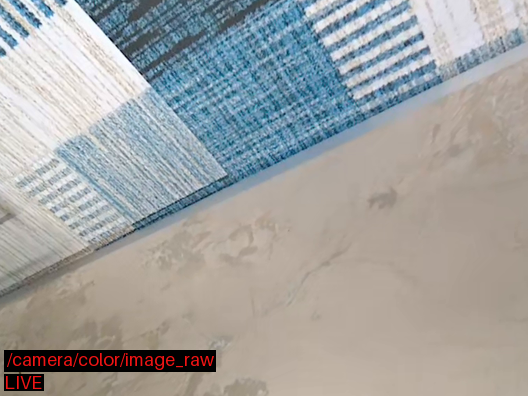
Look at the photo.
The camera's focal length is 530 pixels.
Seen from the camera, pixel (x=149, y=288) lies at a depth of 48.4 centimeters.
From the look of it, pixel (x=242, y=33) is 43.0 centimeters from the camera.
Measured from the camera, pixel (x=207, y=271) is 45.0 centimeters away.
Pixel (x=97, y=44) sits 44.0 centimeters from the camera.
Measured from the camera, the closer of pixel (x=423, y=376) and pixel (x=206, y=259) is pixel (x=423, y=376).
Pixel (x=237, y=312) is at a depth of 40.4 centimeters.
